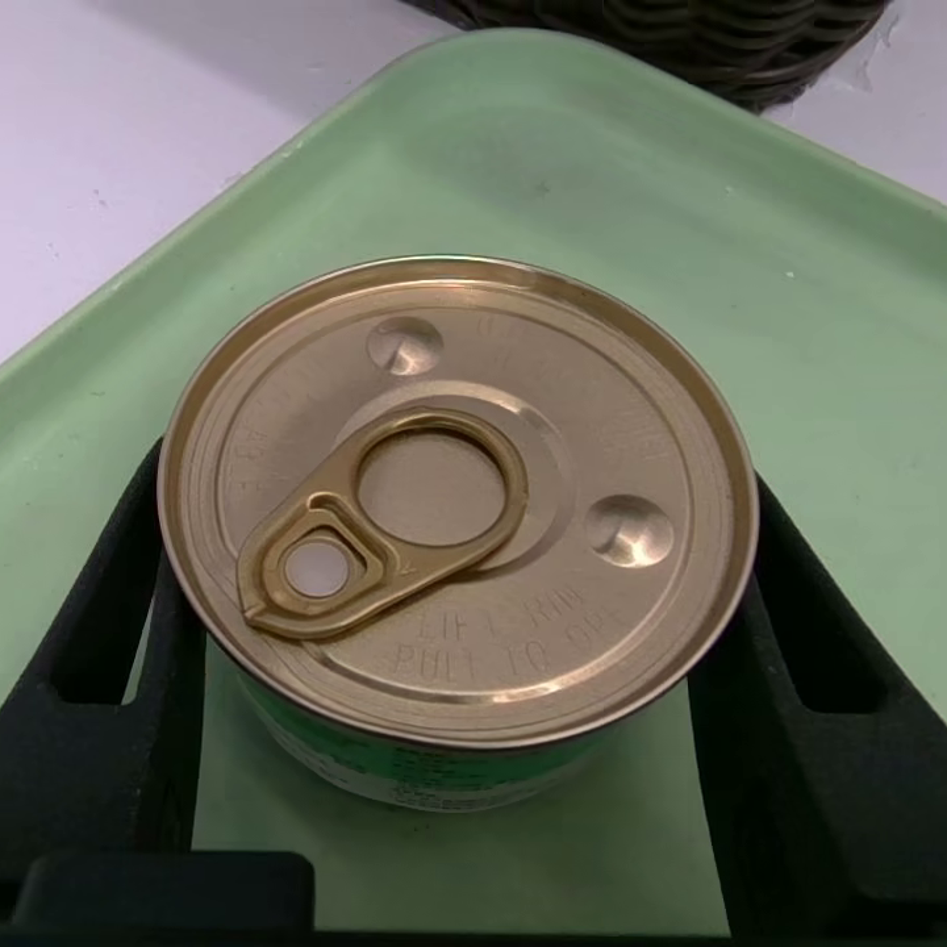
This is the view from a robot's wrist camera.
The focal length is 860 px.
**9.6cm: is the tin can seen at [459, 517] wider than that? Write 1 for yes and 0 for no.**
0

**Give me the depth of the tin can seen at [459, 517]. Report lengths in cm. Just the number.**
9.4

